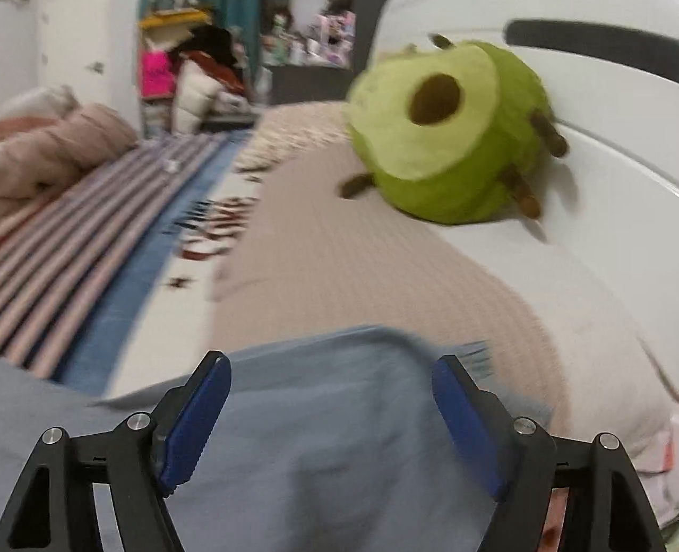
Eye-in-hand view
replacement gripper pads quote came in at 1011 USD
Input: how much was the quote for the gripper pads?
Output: 1011 USD
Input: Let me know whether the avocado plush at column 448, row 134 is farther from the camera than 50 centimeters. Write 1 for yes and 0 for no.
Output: 0
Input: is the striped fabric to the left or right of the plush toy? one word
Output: left
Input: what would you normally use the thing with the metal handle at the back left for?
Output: It's a door, used to get in and out of a room or close it off.
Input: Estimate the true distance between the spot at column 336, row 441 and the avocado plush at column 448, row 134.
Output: 35.5 centimeters
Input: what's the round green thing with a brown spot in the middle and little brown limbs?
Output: avocado plush toy
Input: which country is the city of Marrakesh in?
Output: Morocco
